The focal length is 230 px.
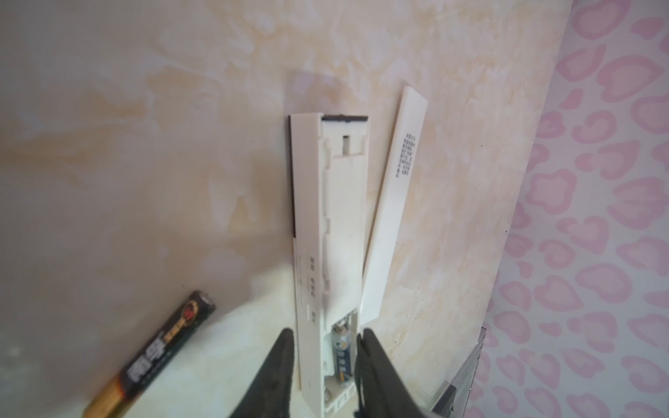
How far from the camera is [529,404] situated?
552mm

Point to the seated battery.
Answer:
(341,353)

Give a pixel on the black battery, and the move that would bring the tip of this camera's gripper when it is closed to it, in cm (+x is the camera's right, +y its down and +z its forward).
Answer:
(159, 358), offset (-5.3, -0.5, -1.8)

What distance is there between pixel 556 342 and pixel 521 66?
1.831ft

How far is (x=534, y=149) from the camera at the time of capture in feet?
1.71

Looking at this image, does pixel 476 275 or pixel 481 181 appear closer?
pixel 481 181

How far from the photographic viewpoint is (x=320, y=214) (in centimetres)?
9.2

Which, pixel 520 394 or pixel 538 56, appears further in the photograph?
pixel 520 394

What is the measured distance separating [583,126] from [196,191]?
69.5 cm

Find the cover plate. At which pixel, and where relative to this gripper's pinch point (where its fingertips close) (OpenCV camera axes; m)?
[394,206], offset (0.049, -0.052, 0.068)

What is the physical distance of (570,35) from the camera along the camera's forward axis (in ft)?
1.54

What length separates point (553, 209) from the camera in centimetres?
50.4

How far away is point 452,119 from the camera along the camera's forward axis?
0.660 feet

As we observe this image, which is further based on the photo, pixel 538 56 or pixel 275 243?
pixel 538 56

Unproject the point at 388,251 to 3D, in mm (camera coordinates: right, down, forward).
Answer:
(46, 29, 170)

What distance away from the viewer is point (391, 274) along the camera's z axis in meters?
0.19

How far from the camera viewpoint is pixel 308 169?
90 mm

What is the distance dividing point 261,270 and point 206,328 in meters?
0.03

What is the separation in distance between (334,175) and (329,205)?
0.01 m

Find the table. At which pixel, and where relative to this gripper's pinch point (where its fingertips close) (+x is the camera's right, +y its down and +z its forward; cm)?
(145, 145), offset (-5.3, -6.9, -2.5)

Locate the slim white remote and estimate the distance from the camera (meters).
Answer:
(344, 224), 0.100 meters

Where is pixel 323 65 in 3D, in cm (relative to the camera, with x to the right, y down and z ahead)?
(-0.1, -5.9, 10.4)
